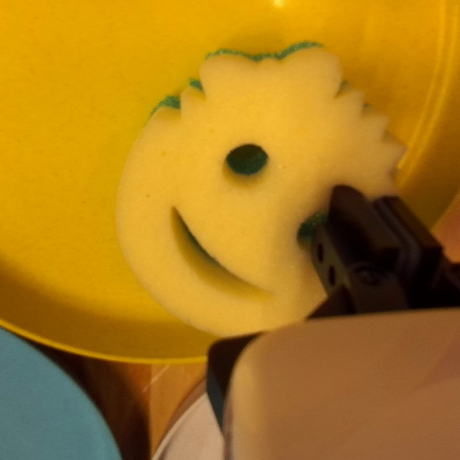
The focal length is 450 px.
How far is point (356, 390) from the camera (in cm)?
6.7
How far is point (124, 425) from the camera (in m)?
0.243
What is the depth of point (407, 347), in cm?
7.3
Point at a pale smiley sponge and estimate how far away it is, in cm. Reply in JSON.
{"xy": [268, 134], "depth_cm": 14.4}
